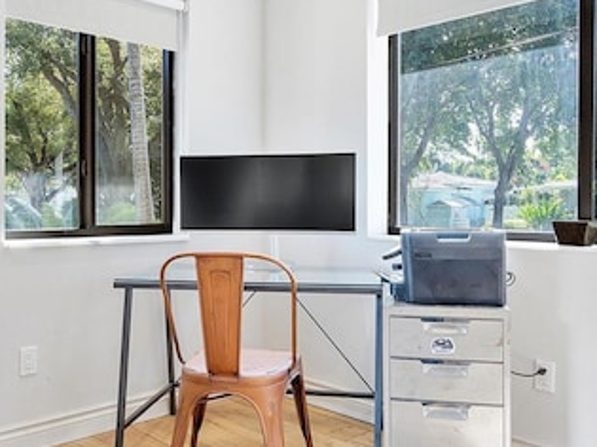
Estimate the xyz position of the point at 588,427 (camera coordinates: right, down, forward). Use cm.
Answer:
(101, 71, 227)

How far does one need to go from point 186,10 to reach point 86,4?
0.53 metres

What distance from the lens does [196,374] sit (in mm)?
2123

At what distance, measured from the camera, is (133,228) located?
2.95 meters

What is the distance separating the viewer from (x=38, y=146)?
2.62 m

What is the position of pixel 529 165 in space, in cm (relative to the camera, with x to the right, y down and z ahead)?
(93, -24, 258)

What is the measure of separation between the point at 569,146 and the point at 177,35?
6.10ft

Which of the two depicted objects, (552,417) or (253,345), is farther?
(253,345)

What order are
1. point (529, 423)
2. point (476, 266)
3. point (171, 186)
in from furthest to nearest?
1. point (171, 186)
2. point (529, 423)
3. point (476, 266)

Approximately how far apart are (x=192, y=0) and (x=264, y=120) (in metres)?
0.73

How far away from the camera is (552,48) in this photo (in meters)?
2.49

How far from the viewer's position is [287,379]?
2.18 meters

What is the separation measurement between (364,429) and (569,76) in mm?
1728

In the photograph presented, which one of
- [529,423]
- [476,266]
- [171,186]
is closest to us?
[476,266]

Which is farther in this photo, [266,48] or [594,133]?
[266,48]

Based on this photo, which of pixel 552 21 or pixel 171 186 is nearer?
pixel 552 21

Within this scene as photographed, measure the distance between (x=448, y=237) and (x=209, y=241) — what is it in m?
1.46

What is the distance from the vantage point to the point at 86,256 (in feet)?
8.79

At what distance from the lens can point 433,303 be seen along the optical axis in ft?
6.88

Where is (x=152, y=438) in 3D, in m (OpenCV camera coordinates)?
(-0.63, 0.92, 2.69)

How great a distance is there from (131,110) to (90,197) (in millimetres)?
483

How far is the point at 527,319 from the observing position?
2.41 m

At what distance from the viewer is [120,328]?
280 centimetres
